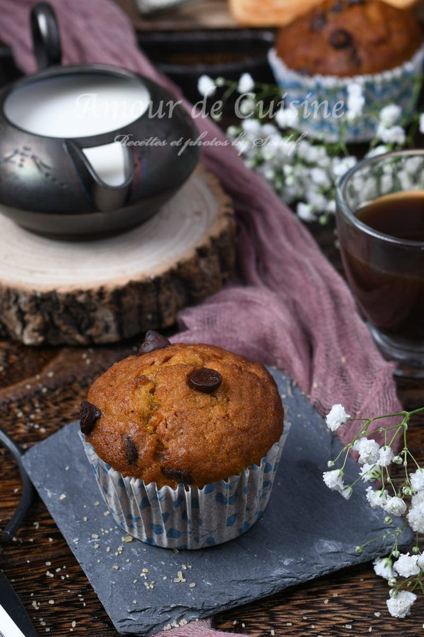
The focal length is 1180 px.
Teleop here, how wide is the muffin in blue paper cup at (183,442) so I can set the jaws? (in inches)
I'd put it at 2.9 in.
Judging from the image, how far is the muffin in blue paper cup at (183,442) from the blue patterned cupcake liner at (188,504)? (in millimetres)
They're about 21 mm apart.
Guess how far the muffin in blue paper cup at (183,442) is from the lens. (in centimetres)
Close to 39.8 cm.
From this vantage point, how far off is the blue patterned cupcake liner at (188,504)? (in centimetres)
Depth: 39.8 cm.
